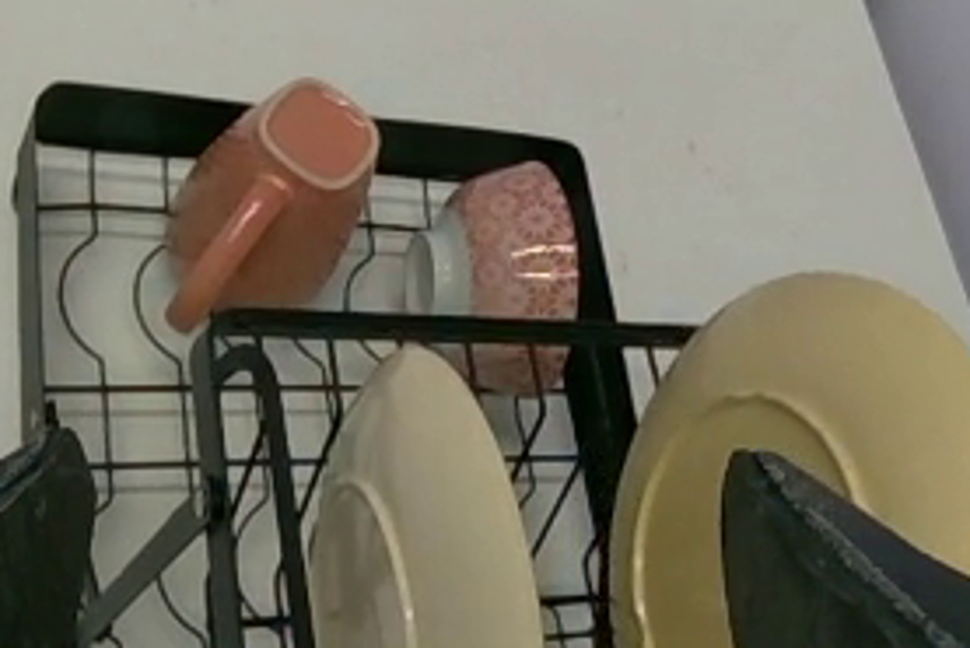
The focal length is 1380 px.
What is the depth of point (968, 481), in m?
0.322
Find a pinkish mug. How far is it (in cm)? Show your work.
Position in the image: (271, 197)
Edges: (191, 176), (341, 251)
Size in pixels = √((341 − 191)² + (251 − 176)²) = 168 px
Physical size ≈ 7.4 cm
Depth = focal length × physical size ÷ size in pixels = 1380 × 7.4 ÷ 168 = 60.8 cm
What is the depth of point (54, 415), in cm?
55.5
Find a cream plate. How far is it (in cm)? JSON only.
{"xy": [418, 562], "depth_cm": 30.5}
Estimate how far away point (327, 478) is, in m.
0.357
